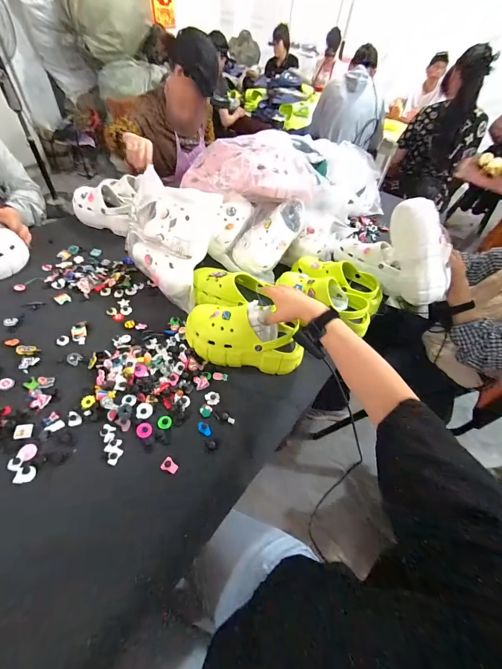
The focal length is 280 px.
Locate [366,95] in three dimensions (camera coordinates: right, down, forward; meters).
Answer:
(0.701, -1.450, 1.704)

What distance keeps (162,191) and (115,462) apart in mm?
652

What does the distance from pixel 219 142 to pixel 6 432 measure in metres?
0.793

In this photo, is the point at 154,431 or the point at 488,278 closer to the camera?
the point at 154,431

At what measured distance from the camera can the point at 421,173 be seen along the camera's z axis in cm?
182.6

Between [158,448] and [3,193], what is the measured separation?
1015 mm

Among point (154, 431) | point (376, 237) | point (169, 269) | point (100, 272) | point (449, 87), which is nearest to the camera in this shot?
point (154, 431)

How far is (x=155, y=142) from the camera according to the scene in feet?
3.993

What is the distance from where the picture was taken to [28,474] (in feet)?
1.490

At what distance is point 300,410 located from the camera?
616 millimetres

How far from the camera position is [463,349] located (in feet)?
2.531

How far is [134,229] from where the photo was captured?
0.735 metres

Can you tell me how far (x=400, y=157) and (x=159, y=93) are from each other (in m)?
1.579

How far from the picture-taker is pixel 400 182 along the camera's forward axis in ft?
6.453

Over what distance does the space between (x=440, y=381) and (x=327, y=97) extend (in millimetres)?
1816

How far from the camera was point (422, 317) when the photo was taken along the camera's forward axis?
1.195m

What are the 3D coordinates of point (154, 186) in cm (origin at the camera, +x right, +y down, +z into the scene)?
(-25.6, -39.2, 74.3)

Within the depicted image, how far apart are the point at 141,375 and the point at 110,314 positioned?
8.27 inches

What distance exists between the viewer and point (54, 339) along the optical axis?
0.627 m

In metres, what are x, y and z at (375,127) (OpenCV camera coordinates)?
(0.793, -1.314, 1.782)

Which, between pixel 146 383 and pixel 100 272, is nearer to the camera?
pixel 146 383

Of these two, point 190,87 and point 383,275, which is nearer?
point 383,275

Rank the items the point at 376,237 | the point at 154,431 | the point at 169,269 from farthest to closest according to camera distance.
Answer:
the point at 376,237 → the point at 169,269 → the point at 154,431
